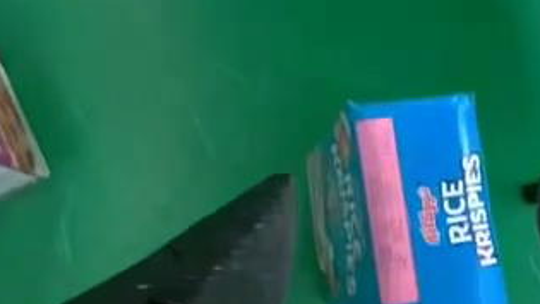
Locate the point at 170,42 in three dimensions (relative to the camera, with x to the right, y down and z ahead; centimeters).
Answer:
(-4.9, -5.7, 29.5)

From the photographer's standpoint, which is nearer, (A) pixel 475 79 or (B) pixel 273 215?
(B) pixel 273 215

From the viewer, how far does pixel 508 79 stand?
0.299 m

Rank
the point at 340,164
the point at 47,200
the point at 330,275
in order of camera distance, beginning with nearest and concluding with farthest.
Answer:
1. the point at 340,164
2. the point at 330,275
3. the point at 47,200

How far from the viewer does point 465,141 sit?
6.60 inches

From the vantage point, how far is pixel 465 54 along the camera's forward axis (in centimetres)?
30.1

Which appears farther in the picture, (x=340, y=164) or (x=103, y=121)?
(x=103, y=121)

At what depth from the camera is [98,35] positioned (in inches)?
11.60

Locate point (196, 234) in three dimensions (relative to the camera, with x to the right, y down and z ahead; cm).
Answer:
(-1.0, 1.1, 8.3)

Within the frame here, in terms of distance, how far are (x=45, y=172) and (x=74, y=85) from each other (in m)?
0.044

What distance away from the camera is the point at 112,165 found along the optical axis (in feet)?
0.935

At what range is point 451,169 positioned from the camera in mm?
166

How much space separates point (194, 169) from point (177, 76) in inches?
1.89

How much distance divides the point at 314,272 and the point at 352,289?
8.2cm

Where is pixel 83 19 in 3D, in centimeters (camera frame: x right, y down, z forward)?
(-9.1, -6.7, 29.5)

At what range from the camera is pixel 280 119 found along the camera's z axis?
0.291 metres

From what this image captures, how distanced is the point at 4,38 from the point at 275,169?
0.475 feet

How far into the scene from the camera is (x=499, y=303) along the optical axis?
161 millimetres

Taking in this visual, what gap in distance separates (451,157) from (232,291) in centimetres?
11.1

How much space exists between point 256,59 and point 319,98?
3.9cm

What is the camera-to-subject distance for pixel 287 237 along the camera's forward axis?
0.328ft

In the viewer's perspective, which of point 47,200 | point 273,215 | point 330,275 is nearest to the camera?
point 273,215

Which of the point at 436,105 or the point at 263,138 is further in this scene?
the point at 263,138
